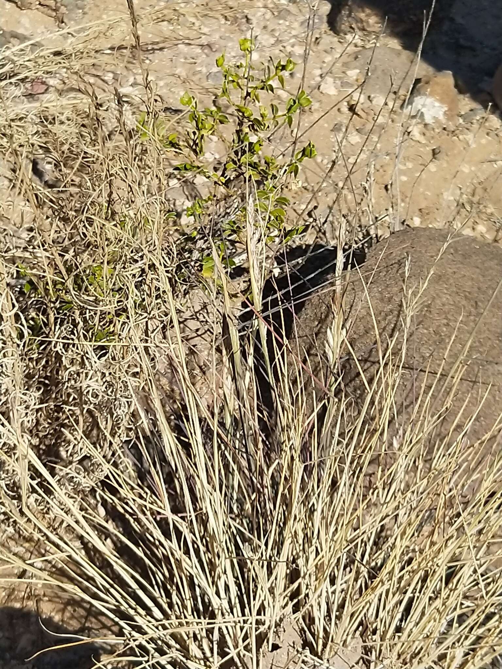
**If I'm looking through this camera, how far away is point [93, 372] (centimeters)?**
69.6 cm

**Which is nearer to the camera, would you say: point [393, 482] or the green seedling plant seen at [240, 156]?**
point [393, 482]

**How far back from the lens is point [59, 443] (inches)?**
29.0 in

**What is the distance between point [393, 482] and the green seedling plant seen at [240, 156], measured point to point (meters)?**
0.339 m

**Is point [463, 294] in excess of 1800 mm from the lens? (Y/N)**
N

